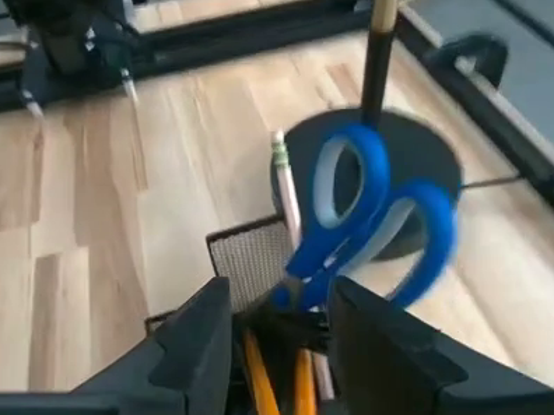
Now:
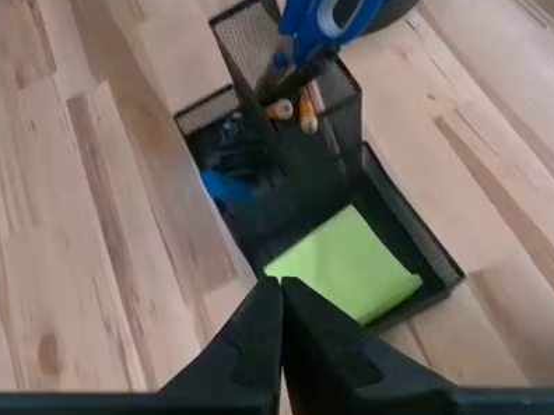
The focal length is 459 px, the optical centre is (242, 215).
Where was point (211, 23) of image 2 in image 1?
[209, 240]
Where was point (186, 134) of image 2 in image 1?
hidden
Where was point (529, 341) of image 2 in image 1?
out of view
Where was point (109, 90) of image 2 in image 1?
[87, 258]
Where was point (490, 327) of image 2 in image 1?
out of view
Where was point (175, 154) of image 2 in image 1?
hidden
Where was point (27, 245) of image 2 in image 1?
out of view
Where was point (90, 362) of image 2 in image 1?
out of view
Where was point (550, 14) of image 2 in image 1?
out of view
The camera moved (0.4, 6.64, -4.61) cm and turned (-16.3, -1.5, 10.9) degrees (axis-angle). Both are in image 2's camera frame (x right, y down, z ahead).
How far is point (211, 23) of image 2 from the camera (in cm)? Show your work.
In image 1: (209, 240)
Lens distortion: small
Corrected for the turn = (209, 240) rotated by (16.3, 1.5, -10.9) degrees = (213, 113)
Parallax in y = 113 − 23 = 90 px
Pixels from centre = 113 − 215 = -102 px
Depth = (focal length × move down − pixels from centre × move ahead) / parallax = (459 × 6.64 − (-102) × (-4.61)) / 90 = (3047.76 − 470.22) / 90 = 2577.54 / 90 = 28.6 cm
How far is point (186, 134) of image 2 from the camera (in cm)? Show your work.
In image 1: hidden, so can't triangulate
Depth by eye ≈ 37.2 cm
